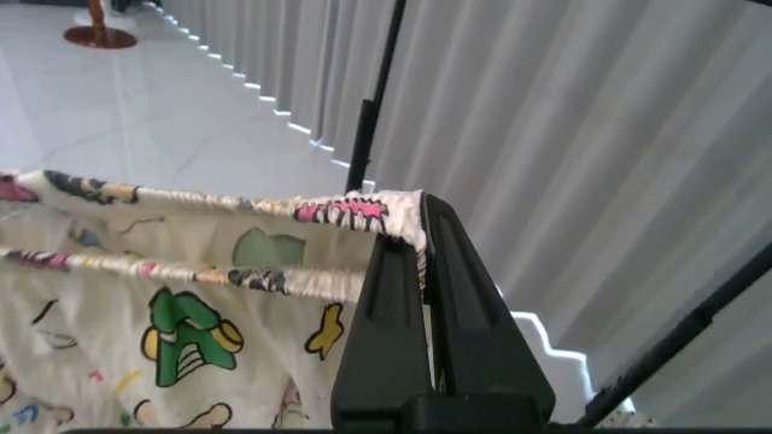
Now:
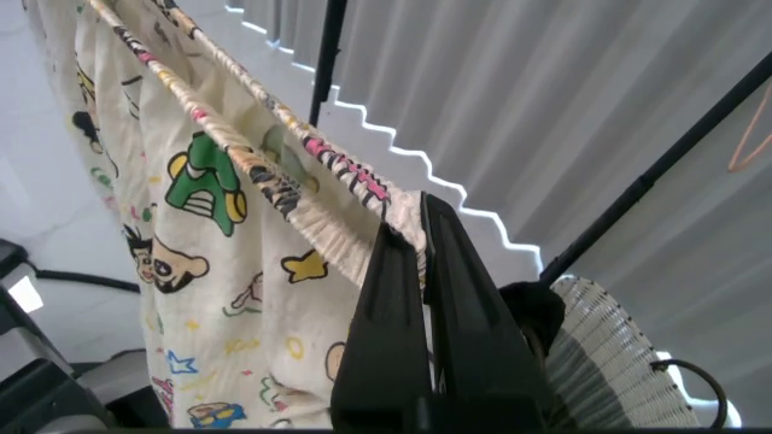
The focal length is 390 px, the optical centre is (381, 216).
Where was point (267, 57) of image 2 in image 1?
[309, 153]
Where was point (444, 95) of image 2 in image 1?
[477, 194]
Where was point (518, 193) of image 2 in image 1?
[557, 296]
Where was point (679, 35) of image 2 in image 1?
[721, 144]
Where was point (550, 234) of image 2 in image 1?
[597, 341]
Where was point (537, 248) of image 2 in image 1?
[583, 357]
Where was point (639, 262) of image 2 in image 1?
[706, 385]
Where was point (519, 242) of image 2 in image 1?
[562, 349]
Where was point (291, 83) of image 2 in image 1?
[327, 176]
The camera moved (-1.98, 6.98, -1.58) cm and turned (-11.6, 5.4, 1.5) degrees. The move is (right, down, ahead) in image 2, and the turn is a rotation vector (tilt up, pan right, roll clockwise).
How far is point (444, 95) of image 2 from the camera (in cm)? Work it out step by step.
Same point in image 1: (477, 194)
Lens distortion: small
With the camera's turn undone = (477, 194) rotated by (11.6, -5.4, -1.5) degrees = (440, 112)
Parallax in y = 112 − 95 = 17 px
Pixels from centre = 112 − 216 = -104 px
Depth = (focal length × move down − pixels from centre × move ahead) / parallax = (390 × 6.98 − (-104) × (-1.58)) / 17 = (2722.2 − 164.32) / 17 = 2557.88 / 17 = 150.5 cm
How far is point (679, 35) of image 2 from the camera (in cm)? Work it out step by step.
Same point in image 1: (721, 144)
Lens distortion: too large to triangulate
Depth by eye ≈ 95.4 cm
